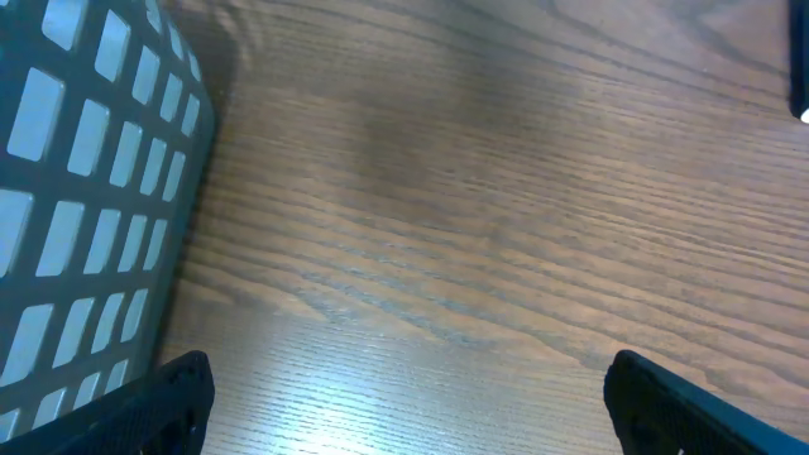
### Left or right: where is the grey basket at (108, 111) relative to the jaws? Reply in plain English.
To grasp the grey basket at (108, 111), the jaws have to slide left.

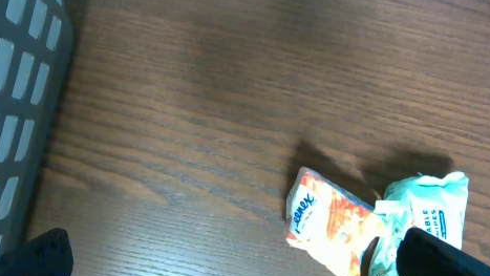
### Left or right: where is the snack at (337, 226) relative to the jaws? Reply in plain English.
To grasp the snack at (337, 226), the jaws have to slide right.

